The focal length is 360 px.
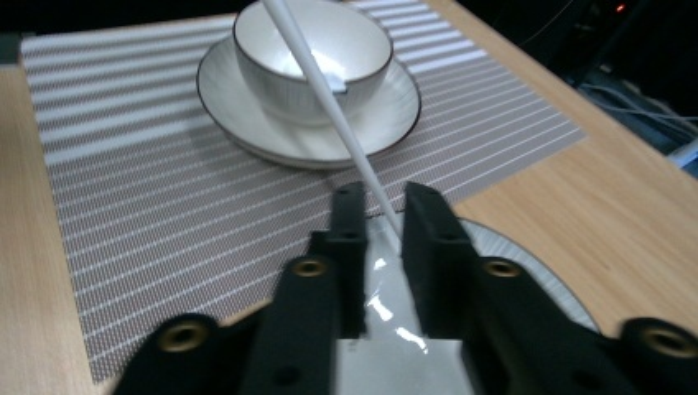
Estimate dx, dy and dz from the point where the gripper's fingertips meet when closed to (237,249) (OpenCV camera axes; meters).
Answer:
(-0.078, 0.027, 0.113)

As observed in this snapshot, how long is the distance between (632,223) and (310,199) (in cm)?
27.5

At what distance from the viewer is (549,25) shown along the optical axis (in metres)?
1.20

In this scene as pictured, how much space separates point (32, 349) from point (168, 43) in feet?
0.91

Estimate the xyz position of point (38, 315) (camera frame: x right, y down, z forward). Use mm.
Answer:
(-160, 61, 184)

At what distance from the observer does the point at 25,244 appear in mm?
204

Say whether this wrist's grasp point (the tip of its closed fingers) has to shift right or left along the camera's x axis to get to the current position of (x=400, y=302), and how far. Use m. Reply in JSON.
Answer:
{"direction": "right", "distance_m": 0.022}

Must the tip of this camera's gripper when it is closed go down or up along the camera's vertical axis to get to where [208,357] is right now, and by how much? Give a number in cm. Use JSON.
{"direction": "down", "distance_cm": 1.8}

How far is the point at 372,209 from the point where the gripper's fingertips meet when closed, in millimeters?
149

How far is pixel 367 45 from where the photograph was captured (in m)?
0.29

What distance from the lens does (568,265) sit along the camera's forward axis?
0.26 m

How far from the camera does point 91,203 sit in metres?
0.23

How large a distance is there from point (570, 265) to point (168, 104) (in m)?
0.34

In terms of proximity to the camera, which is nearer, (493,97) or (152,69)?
(152,69)

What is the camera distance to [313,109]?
0.24 metres

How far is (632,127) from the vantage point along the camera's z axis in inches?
61.23

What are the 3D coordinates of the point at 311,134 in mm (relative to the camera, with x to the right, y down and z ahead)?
(-29, -51, 290)

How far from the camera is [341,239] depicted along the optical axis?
0.260 ft

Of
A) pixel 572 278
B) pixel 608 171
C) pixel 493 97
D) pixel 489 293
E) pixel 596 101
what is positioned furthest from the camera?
pixel 596 101

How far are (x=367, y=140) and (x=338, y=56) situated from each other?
77 millimetres

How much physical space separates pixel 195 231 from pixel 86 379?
91 mm

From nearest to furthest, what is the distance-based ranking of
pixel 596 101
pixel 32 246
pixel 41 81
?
pixel 32 246 < pixel 41 81 < pixel 596 101

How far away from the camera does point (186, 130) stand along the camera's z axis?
10.88 inches

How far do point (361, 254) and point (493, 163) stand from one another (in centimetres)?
27.2

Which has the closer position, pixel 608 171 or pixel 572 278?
pixel 572 278

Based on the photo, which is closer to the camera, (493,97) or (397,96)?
(397,96)

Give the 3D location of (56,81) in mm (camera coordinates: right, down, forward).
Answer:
(-233, -92, 284)
